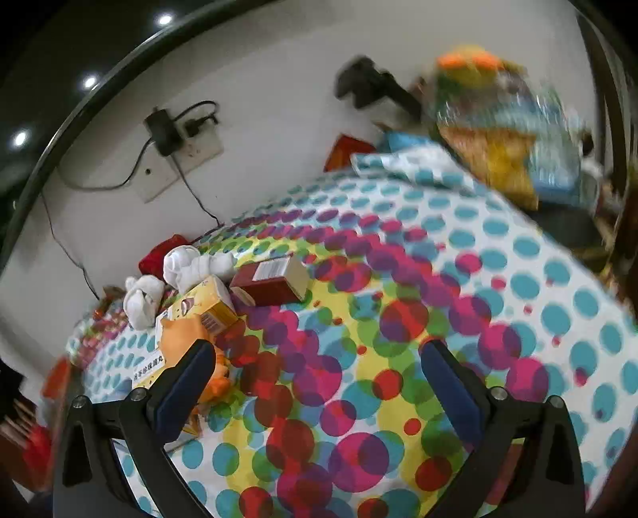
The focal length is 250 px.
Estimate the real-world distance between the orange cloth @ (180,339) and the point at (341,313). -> 12.4 cm
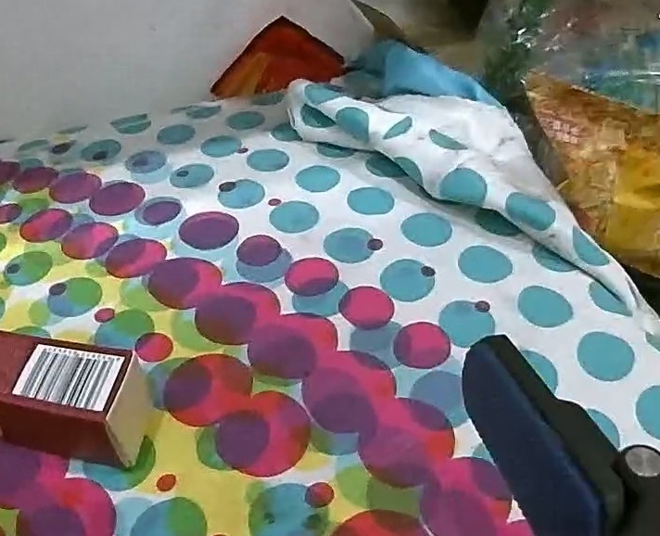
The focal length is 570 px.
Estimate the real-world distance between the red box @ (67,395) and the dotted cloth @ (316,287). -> 11.5 cm
